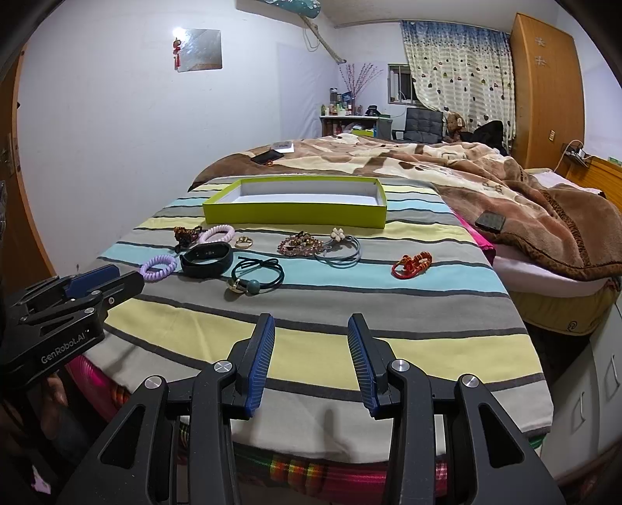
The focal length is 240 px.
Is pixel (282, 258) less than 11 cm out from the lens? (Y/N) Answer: N
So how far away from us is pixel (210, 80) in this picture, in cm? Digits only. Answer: 130.7
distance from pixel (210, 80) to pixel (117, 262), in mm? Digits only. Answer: 1765
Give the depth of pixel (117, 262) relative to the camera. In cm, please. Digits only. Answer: 27.7
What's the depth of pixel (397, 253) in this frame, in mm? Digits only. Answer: 264
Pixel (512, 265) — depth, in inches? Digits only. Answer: 16.6
